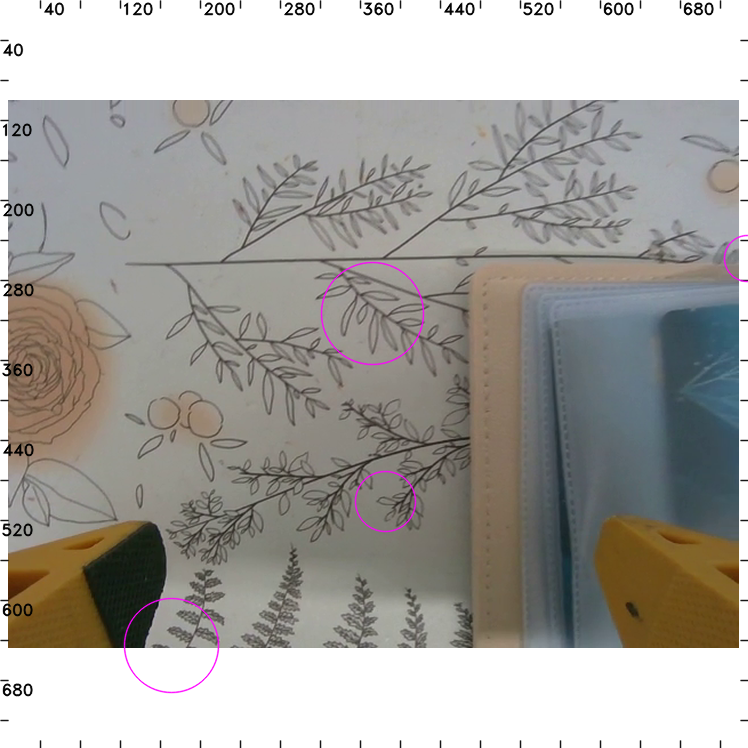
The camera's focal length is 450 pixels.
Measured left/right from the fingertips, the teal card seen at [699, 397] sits 7.4 cm right.
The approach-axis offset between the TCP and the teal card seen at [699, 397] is 2.1 cm.
